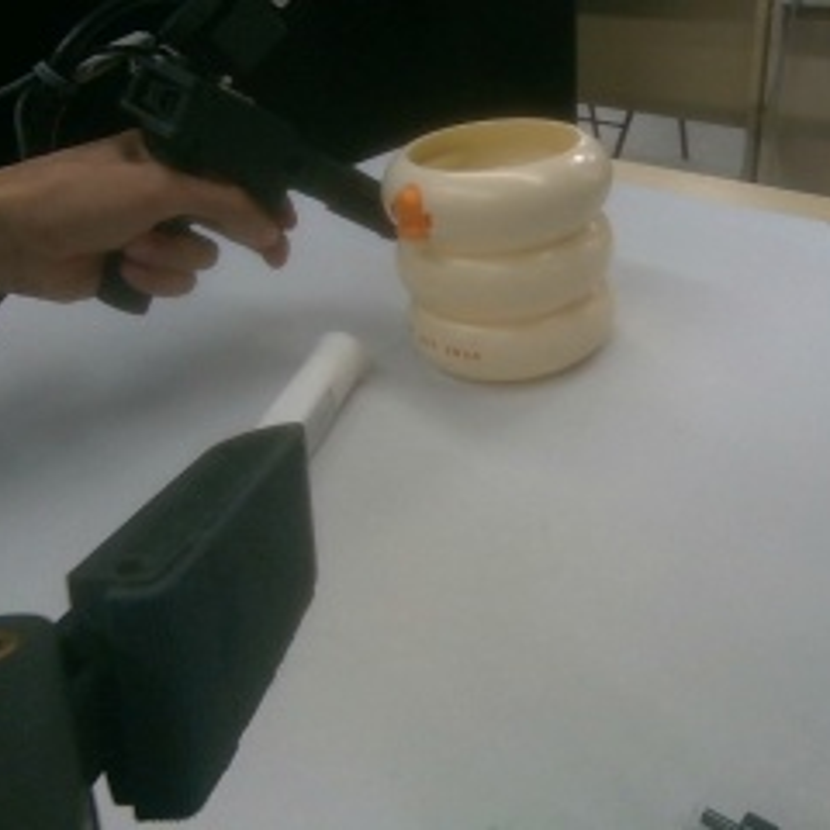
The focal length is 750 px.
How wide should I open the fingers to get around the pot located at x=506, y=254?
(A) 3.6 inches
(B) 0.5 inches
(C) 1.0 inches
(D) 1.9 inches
(A) 3.6 inches
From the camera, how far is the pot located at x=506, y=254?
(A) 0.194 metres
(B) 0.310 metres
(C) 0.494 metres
(B) 0.310 metres
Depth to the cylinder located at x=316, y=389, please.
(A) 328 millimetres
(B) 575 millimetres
(A) 328 millimetres
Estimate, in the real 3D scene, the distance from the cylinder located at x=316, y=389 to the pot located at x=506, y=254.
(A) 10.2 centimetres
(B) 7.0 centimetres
(A) 10.2 centimetres
